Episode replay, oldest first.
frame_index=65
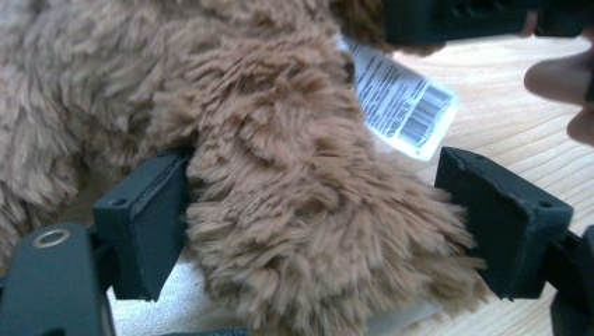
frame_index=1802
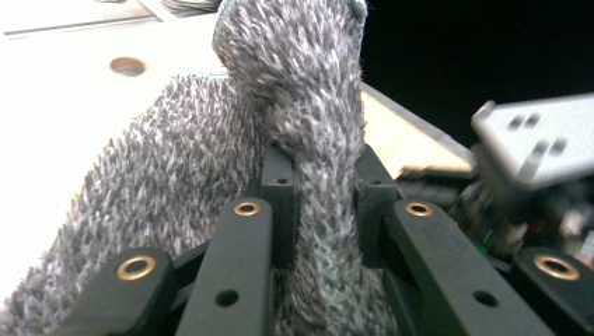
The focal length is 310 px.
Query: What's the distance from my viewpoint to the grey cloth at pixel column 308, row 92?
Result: 9.2 centimetres
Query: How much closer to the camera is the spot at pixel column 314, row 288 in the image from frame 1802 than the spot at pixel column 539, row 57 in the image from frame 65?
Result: 26.3 centimetres
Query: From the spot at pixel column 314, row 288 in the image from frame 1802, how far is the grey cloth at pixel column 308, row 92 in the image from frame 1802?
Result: 5.7 centimetres
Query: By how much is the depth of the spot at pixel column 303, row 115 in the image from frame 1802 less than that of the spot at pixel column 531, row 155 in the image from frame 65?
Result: 15.7 centimetres
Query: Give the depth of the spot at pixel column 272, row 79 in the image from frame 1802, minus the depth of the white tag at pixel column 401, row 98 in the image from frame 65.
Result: -4.2 centimetres
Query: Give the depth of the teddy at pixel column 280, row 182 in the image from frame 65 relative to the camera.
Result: 7.5 centimetres
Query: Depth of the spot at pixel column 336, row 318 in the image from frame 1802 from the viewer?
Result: 8.2 centimetres
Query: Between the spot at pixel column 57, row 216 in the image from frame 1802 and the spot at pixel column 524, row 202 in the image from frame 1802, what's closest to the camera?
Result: the spot at pixel column 524, row 202 in the image from frame 1802
